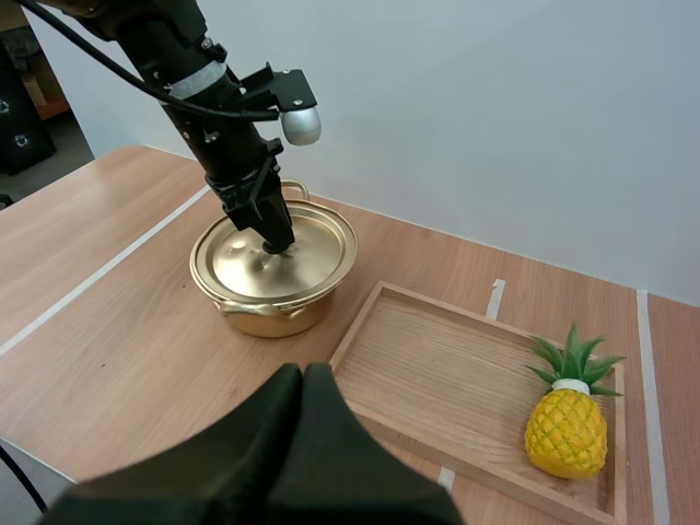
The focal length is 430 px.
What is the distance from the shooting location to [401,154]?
1.787ft

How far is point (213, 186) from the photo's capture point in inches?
14.38

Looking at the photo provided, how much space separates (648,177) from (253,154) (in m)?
0.40

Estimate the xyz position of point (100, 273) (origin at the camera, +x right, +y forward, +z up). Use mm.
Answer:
(-310, 516, -9)

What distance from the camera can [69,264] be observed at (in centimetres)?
52.7

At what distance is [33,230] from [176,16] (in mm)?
448

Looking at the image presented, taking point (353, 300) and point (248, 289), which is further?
point (353, 300)

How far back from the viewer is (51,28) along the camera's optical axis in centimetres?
65.8

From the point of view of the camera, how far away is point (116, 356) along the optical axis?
43.2 cm

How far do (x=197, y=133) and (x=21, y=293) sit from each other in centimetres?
33.9

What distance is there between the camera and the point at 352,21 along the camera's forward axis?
46.2cm

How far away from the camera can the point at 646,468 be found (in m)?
0.36

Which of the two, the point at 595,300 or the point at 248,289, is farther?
the point at 595,300

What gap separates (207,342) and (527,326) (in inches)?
13.89

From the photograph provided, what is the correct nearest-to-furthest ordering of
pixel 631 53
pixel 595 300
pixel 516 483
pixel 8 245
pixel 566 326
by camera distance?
1. pixel 516 483
2. pixel 631 53
3. pixel 566 326
4. pixel 595 300
5. pixel 8 245

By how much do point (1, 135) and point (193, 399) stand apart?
2.20 metres

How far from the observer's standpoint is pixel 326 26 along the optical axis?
0.48 m

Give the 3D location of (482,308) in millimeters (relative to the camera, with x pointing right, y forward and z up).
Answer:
(152, 495, -49)

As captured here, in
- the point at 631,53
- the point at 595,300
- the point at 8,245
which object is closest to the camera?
the point at 631,53

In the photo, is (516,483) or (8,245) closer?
(516,483)

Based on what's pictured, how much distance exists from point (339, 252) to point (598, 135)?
0.29 metres

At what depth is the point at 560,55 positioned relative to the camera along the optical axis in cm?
40.2

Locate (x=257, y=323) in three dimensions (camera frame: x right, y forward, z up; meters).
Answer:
(-0.094, 0.419, -0.056)
